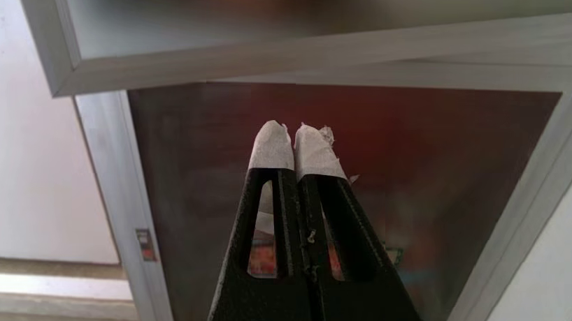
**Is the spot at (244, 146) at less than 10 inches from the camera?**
No.

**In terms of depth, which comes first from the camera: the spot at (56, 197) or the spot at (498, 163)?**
The spot at (498, 163).

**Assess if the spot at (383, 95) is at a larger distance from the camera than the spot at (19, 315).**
No.

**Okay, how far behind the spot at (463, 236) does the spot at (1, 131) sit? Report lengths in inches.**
About 5.0 inches.

